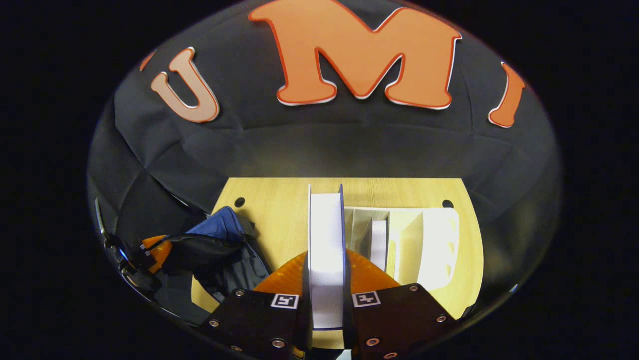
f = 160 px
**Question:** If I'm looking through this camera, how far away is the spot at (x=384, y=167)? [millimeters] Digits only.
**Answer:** 510

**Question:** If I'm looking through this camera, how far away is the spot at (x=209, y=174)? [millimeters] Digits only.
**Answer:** 611

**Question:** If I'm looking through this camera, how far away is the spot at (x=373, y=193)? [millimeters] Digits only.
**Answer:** 557

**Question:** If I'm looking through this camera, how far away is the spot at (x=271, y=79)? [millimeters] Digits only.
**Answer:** 230

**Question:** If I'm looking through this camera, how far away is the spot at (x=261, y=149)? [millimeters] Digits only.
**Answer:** 465

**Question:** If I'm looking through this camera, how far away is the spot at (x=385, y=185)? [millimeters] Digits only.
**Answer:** 569

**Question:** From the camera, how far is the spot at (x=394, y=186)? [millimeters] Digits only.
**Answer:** 561

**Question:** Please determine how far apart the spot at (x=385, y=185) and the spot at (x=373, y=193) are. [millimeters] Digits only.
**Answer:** 60

